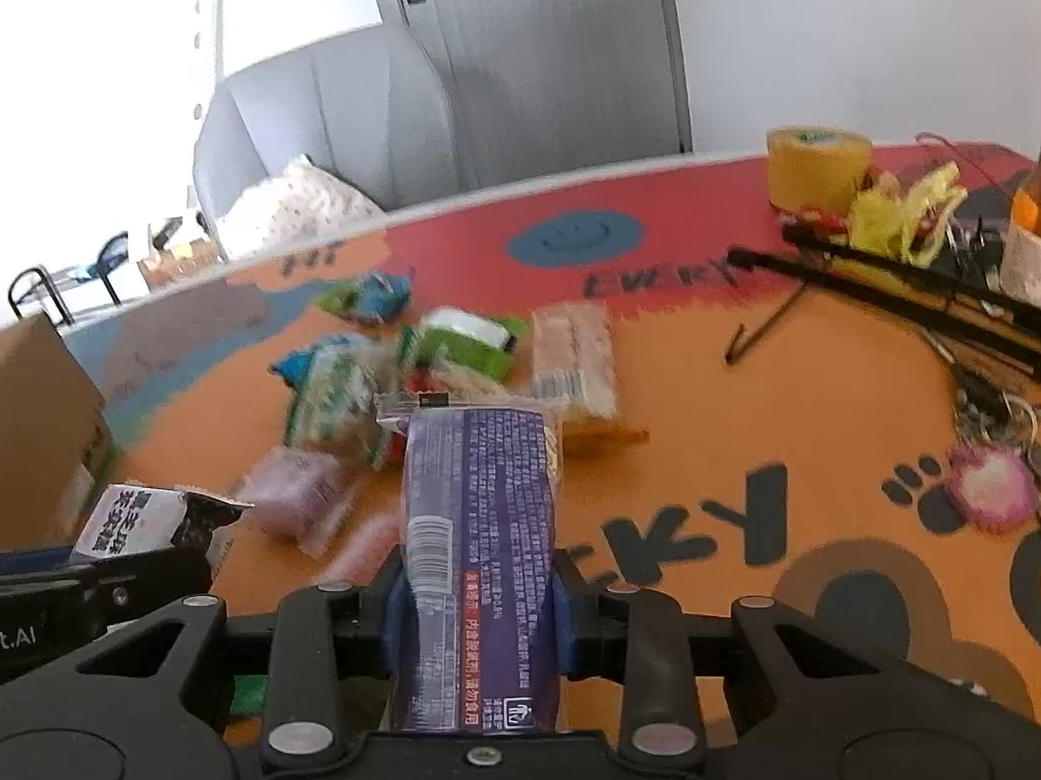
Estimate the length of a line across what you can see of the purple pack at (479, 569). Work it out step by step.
True size ≈ 3.0 cm
Edge pixels: (406, 567), (549, 572)
Apparent size = √((549 − 406)² + (572 − 567)²) = 143 px
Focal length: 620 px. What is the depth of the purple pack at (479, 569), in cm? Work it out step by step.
Depth = focal length × true size ÷ apparent size = 620 × 3.0 ÷ 143 = 13.0 cm
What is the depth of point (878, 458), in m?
0.218
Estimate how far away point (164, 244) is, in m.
1.755
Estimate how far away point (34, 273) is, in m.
1.994
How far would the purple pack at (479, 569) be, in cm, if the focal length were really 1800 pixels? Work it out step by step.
Depth = focal length × true size ÷ apparent size = 1800 × 3.0 ÷ 143 = 37.8 cm
